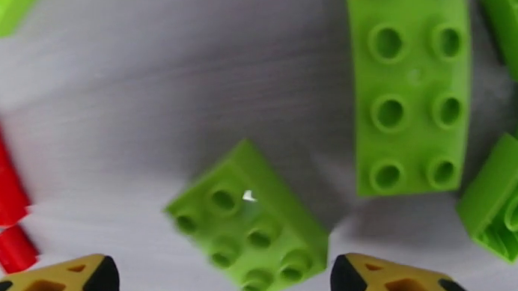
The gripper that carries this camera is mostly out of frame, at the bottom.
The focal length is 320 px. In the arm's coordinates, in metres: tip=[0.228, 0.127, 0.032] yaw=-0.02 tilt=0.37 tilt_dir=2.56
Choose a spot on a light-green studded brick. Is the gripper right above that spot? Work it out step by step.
Light-green studded brick: at (248, 229)
Going straight down, the gripper lands at: (239, 270)
Gap right in the picture ≈ 0.003 m
Gap up in the picture ≈ 0.017 m
Picture right, in the arm's axes = (cos(yaw), sin(yaw)) = (cos(-0.02), sin(-0.02)) = (1.000, -0.020)
Picture up, in the arm's axes = (-sin(yaw), cos(yaw)) = (0.020, 1.000)
Move = gap right × picture right + gap up × picture up = 0.003 × (1.000, -0.020) + 0.017 × (0.020, 1.000) = (0.003, 0.017) m
Target = tip + move = (0.228, 0.127) + (0.003, 0.017) = (0.231, 0.144) m
Distance to move = √(0.003² + 0.017²) = 0.017 m
Lined up (within 0.02 m)? 0.017 < 0.02, so yes
